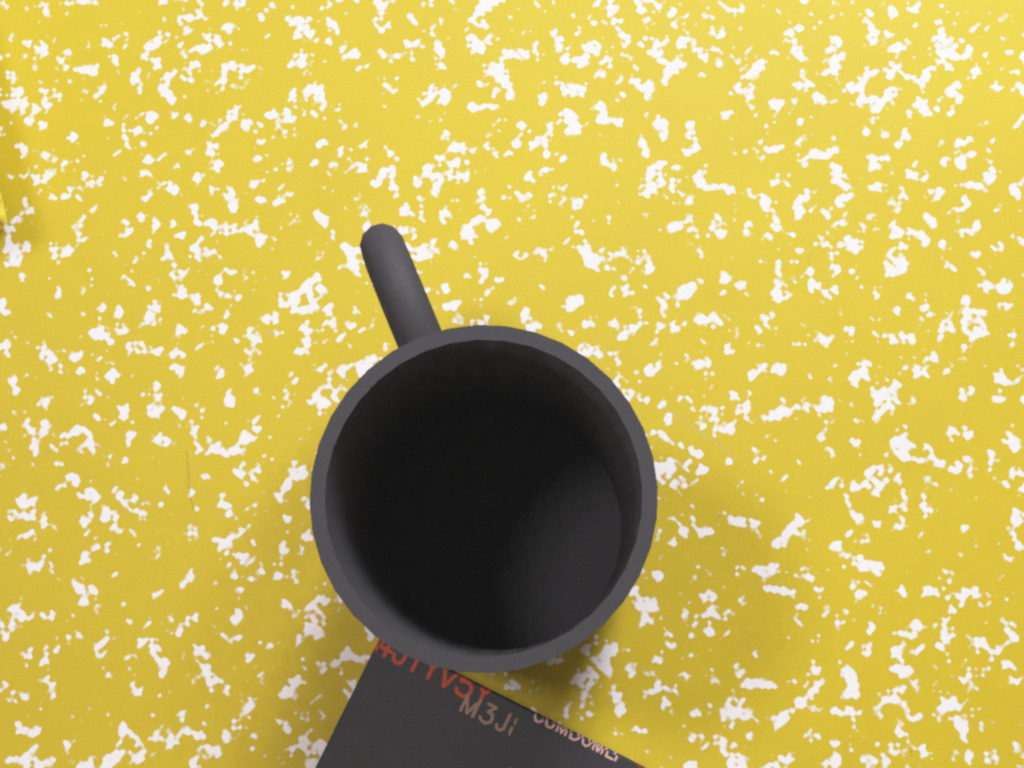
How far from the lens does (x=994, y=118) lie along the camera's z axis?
1.228 ft

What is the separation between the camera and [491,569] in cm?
35.3

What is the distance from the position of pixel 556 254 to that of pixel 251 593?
12.0 cm

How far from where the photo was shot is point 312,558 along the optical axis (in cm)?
35.9

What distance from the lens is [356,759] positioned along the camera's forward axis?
34.0cm

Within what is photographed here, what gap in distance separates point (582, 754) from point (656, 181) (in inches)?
5.96

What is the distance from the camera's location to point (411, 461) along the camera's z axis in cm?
35.9

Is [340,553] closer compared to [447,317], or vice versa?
[340,553]

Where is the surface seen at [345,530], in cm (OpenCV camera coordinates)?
(-3.5, 3.1, 29.1)

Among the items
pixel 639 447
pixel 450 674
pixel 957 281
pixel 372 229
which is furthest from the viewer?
pixel 957 281

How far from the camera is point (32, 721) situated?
0.354 metres

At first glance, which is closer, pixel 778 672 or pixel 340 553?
pixel 340 553

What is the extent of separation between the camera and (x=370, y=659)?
1.132 feet

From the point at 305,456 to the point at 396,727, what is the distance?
0.243 feet

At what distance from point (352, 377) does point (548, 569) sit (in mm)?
73

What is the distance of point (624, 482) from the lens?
31.6cm

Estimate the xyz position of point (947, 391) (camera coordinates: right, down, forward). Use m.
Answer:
(0.114, 0.002, 0.362)
